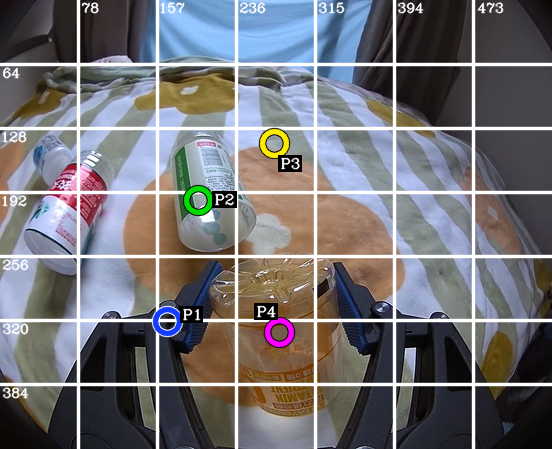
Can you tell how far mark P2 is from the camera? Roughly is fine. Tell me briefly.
It's about 14 cm away.
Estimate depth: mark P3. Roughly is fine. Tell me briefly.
Maybe 32 cm.
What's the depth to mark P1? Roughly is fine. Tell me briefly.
It's 6 cm away.
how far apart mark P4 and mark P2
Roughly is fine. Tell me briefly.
My estimate is 10 cm.
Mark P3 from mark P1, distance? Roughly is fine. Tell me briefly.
30 cm
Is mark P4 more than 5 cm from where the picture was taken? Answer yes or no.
Yes.
